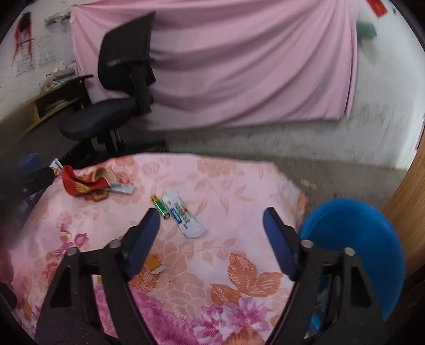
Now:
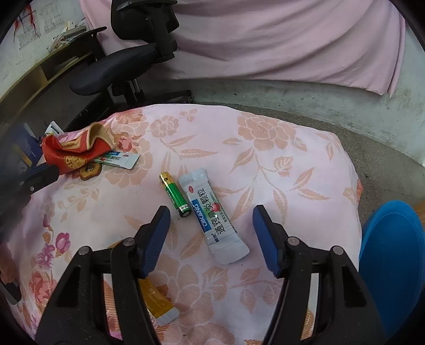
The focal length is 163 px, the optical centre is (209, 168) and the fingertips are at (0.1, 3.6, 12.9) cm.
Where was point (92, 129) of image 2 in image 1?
[98, 170]
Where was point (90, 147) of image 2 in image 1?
[95, 181]
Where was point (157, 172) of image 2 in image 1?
[148, 195]
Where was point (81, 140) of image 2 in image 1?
[89, 176]
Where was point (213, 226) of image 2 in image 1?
[183, 220]
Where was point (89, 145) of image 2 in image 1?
[94, 179]
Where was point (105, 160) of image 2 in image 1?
[111, 189]
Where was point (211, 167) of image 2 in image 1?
[181, 190]
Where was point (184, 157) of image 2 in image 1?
[164, 186]
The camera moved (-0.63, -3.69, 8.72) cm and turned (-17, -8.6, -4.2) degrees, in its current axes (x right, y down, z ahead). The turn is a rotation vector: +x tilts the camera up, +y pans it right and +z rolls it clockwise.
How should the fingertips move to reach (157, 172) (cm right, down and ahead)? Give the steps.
Match in image 1: (148, 195)
Lens distortion: small
Without the rotation = (148, 195) rotated by (17, 8.6, 4.2) degrees = (175, 143)
Parallax in y = 143 - 172 = -29 px
Pixels from centre = 143 - 168 = -25 px
Depth = (focal length * move down - pixels from centre * move ahead) / parallax = (163 * (-3.69) - (-25) * 8.72) / (-29) = (-601.47 - (-218)) / (-29) = -383.47 / (-29) = 13.2 cm
Right of the camera ~ -4.4 cm
Down from the camera ~ 0.3 cm
From the fingertips = (right, down, depth) - fingertips = (-4.4, 0.3, 13.2) - (0.1, 3.6, 12.9) = (-4.5, -3.3, 0.3) cm
Would the fingertips close on that exact spot? no
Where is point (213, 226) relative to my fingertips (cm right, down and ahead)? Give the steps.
Match in image 1: (183, 220)
Lens distortion: small
Without the rotation = (183, 220) rotated by (17, 8.6, 4.2) degrees = (207, 169)
Parallax in y = 169 - 226 = -57 px
Pixels from centre = 169 - 168 = 1 px
Depth = (focal length * move down - pixels from centre * move ahead) / parallax = (163 * (-3.69) - 1 * 8.72) / (-57) = (-601.47 - 8.72) / (-57) = -610.19 / (-57) = 10.7 cm
Right of the camera = (x - centre x) * depth / focal length = (213 - 209) * 10.7 / 163 = 0.3 cm
Down from the camera = (y - centre y) * depth / focal length = (226 - 168) * 10.7 / 163 = 3.8 cm
From the fingertips = (right, down, depth) - fingertips = (0.3, 3.8, 10.7) - (0.1, 3.6, 12.9) = (0.2, 0.2, -2.2) cm
Would the fingertips close on that exact spot? yes
